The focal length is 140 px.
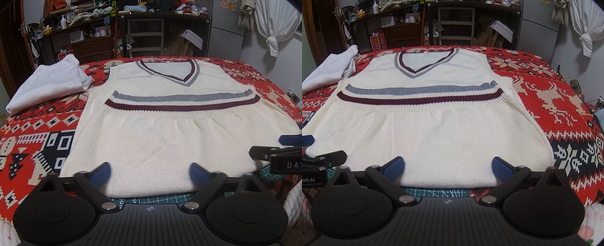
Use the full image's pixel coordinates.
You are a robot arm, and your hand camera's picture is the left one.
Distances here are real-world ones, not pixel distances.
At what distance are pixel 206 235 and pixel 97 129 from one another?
0.189 m

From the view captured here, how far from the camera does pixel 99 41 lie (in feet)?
4.187

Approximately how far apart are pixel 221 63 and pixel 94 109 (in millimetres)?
523

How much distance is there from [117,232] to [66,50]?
80.78 inches

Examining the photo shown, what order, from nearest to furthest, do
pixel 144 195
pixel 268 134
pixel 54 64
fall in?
pixel 144 195 < pixel 268 134 < pixel 54 64

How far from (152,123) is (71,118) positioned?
0.158 m

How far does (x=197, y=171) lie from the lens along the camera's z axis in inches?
4.73

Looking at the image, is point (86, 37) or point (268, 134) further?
point (86, 37)

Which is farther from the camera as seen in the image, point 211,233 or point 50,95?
point 50,95

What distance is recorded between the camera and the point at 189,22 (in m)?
1.249

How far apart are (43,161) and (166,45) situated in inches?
73.54

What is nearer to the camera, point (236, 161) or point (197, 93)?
point (236, 161)

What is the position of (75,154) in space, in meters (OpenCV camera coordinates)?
(-0.098, 0.029, 0.159)

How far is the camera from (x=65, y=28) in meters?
1.075

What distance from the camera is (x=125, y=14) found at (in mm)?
1012

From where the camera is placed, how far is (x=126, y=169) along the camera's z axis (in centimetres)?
15.5

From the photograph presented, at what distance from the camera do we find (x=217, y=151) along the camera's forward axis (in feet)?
0.566

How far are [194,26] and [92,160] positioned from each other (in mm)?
1786

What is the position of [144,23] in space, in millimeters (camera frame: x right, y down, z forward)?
(-94, -1361, 1375)

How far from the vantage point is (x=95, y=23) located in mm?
1196

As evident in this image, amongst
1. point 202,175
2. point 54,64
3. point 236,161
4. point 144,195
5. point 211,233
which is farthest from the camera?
point 54,64

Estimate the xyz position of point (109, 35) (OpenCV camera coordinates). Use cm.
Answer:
(-46.7, -108.6, 125.1)

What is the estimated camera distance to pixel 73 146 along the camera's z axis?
17.6 centimetres
